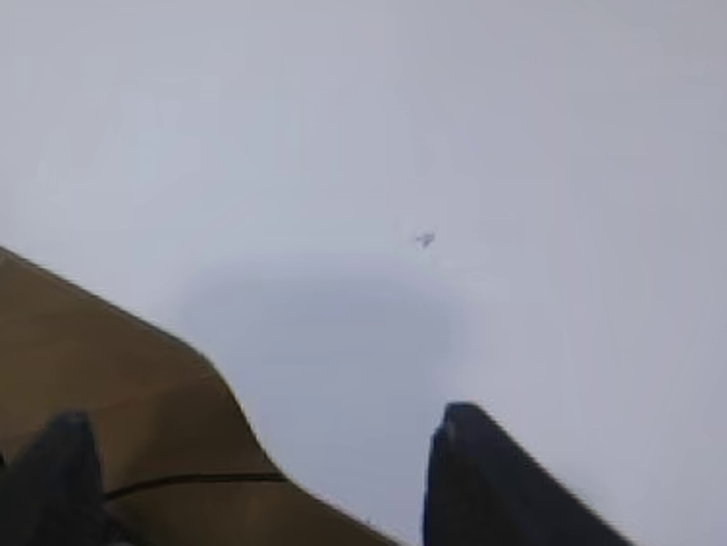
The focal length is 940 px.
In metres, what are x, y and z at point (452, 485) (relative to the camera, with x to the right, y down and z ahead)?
(0.010, 0.023, 0.108)

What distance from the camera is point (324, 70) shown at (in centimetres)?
37.1

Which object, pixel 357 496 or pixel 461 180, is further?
pixel 461 180

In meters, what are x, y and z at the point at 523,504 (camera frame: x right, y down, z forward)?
(0.015, 0.022, 0.094)

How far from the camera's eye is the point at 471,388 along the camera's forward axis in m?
0.323

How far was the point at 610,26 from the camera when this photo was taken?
0.375 meters

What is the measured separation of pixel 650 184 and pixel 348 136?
0.110m

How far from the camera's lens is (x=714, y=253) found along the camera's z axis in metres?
0.339

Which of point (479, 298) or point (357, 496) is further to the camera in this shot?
point (479, 298)

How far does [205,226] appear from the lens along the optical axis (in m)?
0.347

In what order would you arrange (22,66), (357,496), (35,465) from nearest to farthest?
(35,465), (357,496), (22,66)

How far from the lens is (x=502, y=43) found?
374 millimetres

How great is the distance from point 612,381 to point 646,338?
19mm

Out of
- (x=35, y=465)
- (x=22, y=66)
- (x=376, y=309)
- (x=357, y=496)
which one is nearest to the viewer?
(x=35, y=465)

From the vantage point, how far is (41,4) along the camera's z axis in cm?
38.8

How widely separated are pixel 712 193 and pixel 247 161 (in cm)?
16.6

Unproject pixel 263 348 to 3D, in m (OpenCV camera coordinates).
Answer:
(-0.035, 0.026, 0.329)

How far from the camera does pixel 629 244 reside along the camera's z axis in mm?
341

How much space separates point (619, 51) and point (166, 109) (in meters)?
0.176

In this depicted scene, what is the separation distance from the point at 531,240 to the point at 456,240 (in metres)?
0.026

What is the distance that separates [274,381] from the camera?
1.064 feet

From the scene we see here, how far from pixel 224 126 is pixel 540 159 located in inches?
4.71
